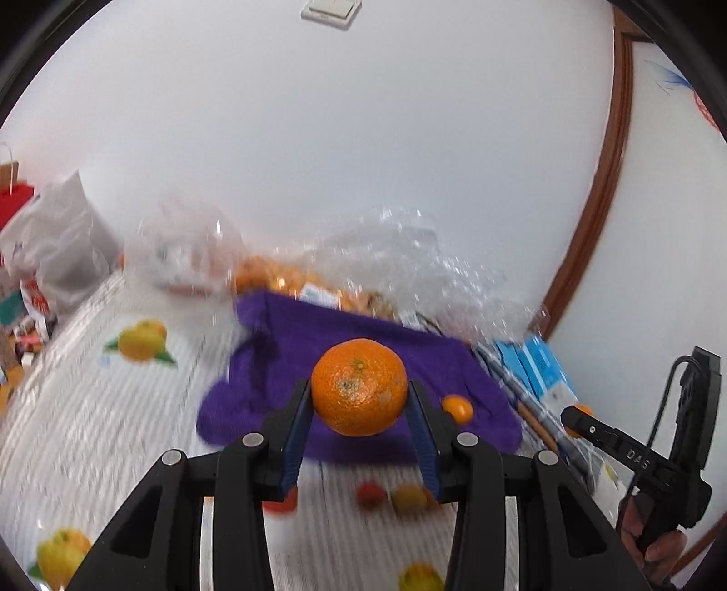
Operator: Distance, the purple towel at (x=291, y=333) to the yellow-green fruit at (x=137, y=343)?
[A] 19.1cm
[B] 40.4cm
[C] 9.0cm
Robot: [A] 19.1cm
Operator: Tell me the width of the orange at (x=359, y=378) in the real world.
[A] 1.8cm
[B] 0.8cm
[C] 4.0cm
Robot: [C] 4.0cm
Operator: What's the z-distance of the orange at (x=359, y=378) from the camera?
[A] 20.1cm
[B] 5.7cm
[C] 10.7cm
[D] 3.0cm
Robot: [C] 10.7cm
